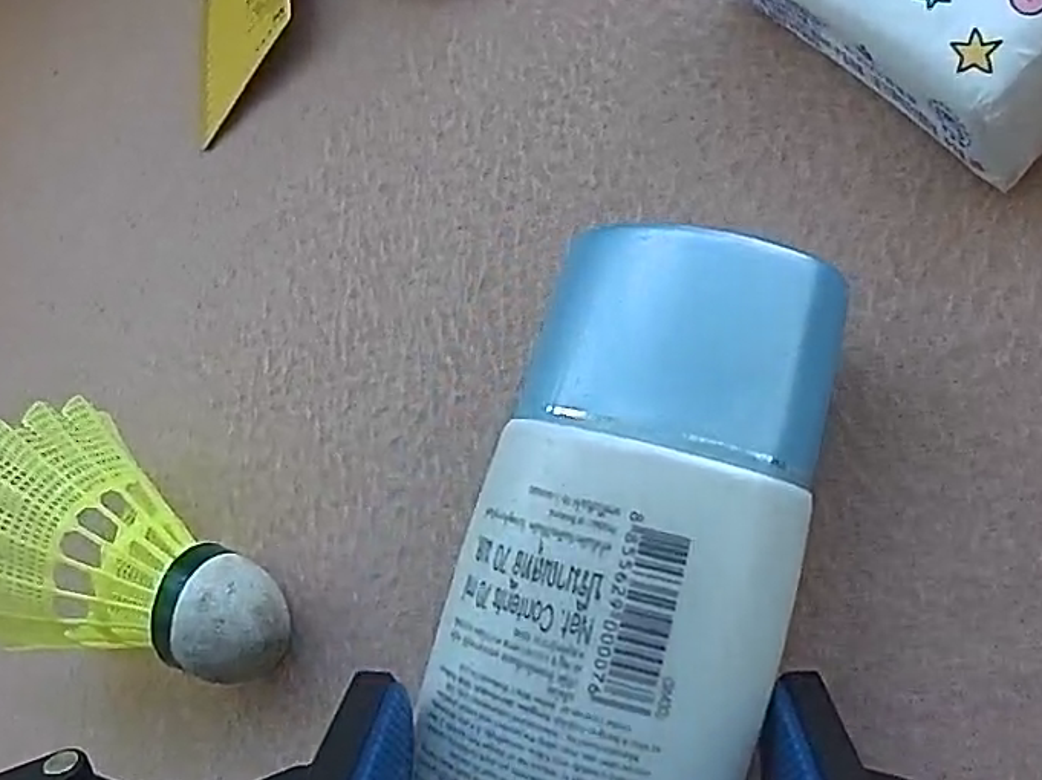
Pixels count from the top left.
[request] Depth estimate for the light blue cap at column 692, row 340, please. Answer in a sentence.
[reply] Looking through the camera, the light blue cap at column 692, row 340 is about 0.112 metres away.
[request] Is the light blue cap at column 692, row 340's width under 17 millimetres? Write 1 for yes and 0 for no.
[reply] 0
